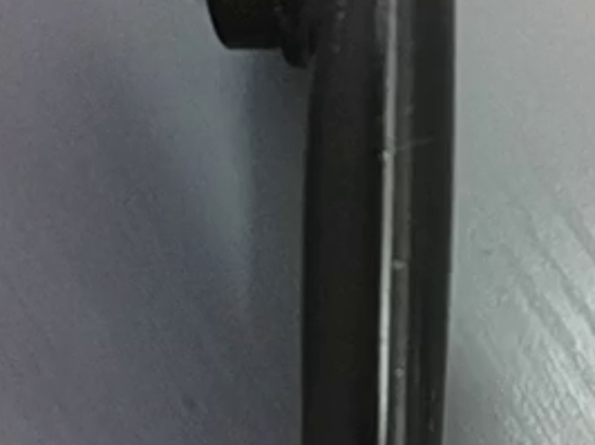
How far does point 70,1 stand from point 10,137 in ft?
0.061

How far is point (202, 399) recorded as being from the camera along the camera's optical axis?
0.308 feet

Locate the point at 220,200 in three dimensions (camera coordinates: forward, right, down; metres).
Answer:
(0.090, -0.009, -0.003)

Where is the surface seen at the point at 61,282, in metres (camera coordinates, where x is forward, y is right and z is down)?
(0.094, -0.030, 0.008)

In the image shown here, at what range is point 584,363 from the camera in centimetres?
8.8

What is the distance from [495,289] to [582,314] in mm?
11

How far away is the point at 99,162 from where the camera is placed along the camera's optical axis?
9.1 centimetres

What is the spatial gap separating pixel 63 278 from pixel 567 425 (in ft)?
0.217

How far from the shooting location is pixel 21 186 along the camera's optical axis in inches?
3.65

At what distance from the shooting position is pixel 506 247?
87 millimetres

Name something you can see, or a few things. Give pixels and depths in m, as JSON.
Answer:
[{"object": "long straight handle", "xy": [363, 262], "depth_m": 0.060}]

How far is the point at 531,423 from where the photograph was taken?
0.295 feet

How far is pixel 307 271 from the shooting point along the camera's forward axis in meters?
0.063

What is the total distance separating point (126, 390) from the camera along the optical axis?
9.5cm

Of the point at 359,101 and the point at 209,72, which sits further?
the point at 209,72

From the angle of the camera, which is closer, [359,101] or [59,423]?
[359,101]

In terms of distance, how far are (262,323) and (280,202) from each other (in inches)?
0.58

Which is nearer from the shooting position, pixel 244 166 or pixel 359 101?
pixel 359 101
